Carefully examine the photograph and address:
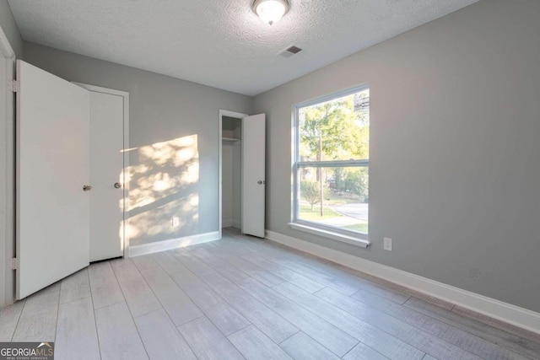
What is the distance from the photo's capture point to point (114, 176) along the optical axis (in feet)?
9.66

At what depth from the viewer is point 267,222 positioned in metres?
4.02

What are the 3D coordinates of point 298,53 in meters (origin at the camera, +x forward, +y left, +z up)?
(2.72, -0.33, 1.47)

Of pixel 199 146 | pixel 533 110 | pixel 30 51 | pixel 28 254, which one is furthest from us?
pixel 199 146

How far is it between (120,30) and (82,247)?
91.9 inches

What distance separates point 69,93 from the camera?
2475mm

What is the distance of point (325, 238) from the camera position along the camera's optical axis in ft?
10.2

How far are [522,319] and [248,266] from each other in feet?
7.71

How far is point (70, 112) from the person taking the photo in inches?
97.9

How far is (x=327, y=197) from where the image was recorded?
3.21 m

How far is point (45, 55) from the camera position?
8.48ft

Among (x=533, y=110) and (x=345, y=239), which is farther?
(x=345, y=239)

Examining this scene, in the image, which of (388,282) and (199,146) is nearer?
(388,282)

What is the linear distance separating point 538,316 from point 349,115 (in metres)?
2.35

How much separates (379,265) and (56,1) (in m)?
3.82

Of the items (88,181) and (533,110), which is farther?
(88,181)

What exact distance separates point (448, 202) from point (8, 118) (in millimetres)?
3795

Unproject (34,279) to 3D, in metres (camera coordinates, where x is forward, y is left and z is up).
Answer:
(2.10, 2.11, -0.89)

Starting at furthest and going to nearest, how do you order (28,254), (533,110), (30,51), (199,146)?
1. (199,146)
2. (30,51)
3. (28,254)
4. (533,110)

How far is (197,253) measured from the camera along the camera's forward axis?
323 cm

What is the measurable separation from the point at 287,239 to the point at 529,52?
3127 mm

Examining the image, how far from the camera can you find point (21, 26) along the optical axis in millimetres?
2227

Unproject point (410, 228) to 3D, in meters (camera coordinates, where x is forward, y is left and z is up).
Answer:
(2.30, -1.38, -0.47)
